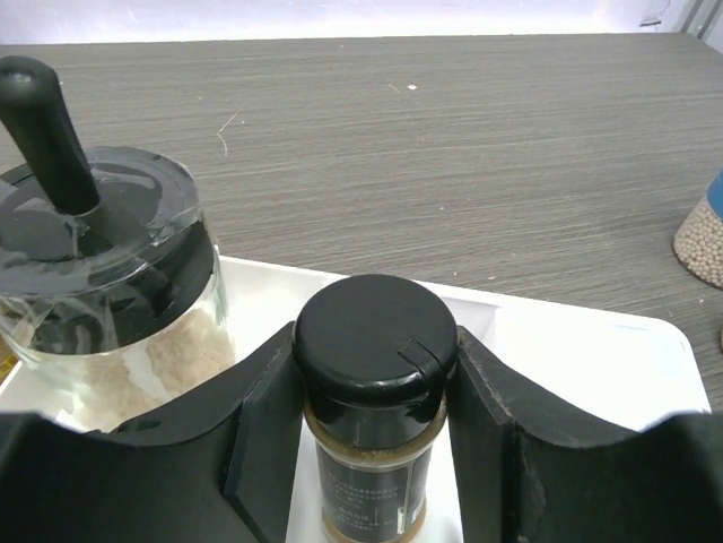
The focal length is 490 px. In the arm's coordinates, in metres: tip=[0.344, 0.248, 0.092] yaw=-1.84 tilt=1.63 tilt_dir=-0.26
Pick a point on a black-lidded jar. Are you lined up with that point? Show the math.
Black-lidded jar: pixel (373, 334)
Spot straight below the gripper: (372, 336)
Error right in the picture: about -0.001 m
Error up in the picture: about -0.019 m
Picture right, in the arm's axes = (cos(yaw), sin(yaw)) = (cos(-1.84), sin(-1.84)) = (-0.266, -0.964)
Picture up, in the arm's axes = (-sin(yaw), cos(yaw)) = (0.964, -0.266)
Move = error right * picture right + error up * picture up = -0.001 * (-0.266, -0.964) + (-0.019) * (0.964, -0.266) = (-0.018, 0.006) m
New position = tip + move = (0.344, 0.248) + (-0.018, 0.006) = (0.326, 0.254) m
Distance to move = sqrt((-0.018)^2 + 0.006^2) = 0.019 m
Lined up (within 0.02 m)? 0.019 < 0.02, so yes
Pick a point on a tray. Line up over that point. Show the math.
Tray: pixel (609, 359)
Spot straight below the gripper: (372, 336)
Error right in the picture: about 0.119 m
Error up in the picture: about 0.044 m, after correcting for the viewing angle (in raw pixels, the point is below the landing spot)
Picture right, in the arm's axes = (cos(yaw), sin(yaw)) = (cos(-1.84), sin(-1.84)) = (-0.266, -0.964)
Picture up, in the arm's axes = (-sin(yaw), cos(yaw)) = (0.964, -0.266)
Move = error right * picture right + error up * picture up = 0.119 * (-0.266, -0.964) + 0.044 * (0.964, -0.266) = (0.011, -0.126) m
New position = tip + move = (0.344, 0.248) + (0.011, -0.126) = (0.355, 0.122) m
Distance to move = sqrt(0.011^2 + (-0.126)^2) = 0.126 m
Already lined up (within 0.02 m)? 0.126 >= 0.02, so no
